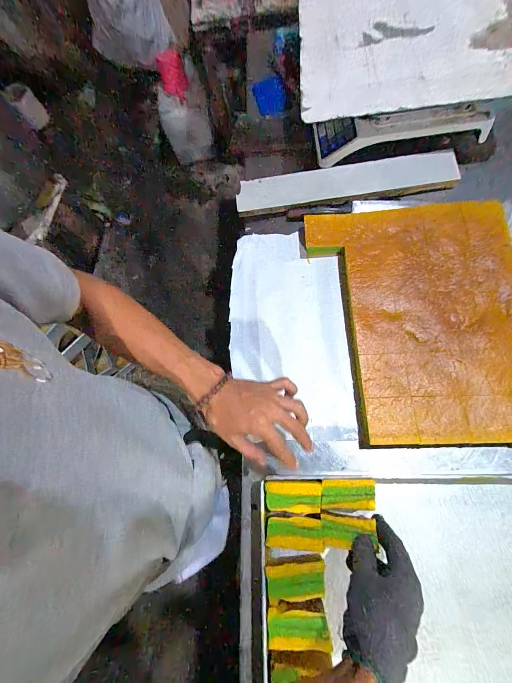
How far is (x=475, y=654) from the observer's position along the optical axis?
38.3 centimetres

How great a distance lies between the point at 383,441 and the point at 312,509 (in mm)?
148

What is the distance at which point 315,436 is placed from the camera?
0.500m

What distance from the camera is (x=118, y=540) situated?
270 mm

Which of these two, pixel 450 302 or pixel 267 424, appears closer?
pixel 267 424

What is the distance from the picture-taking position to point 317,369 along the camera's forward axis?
0.553m

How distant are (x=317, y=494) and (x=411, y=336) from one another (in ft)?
0.975

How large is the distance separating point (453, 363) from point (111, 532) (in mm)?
507

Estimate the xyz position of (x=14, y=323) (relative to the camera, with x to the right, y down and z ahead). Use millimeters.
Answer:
(-169, -13, 211)

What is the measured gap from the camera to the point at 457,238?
1.858 ft

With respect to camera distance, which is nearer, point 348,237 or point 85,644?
point 85,644

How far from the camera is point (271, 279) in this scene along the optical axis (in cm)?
61.9

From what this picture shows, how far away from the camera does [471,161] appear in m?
0.641

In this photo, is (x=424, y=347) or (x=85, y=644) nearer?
(x=85, y=644)

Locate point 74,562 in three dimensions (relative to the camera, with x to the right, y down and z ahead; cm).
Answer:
(-13.1, 15.9, 21.7)

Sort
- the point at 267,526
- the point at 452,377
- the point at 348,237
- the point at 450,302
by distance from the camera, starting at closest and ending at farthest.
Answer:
the point at 267,526
the point at 452,377
the point at 450,302
the point at 348,237

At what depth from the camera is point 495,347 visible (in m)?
0.476

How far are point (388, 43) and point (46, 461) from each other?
2.929ft

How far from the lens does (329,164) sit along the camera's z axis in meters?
0.648

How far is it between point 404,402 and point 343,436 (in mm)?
110

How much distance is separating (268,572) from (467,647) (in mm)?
274

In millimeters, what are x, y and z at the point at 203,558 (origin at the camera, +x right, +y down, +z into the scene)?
(-93, 392, 542)

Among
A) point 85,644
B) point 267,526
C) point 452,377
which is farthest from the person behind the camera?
point 452,377
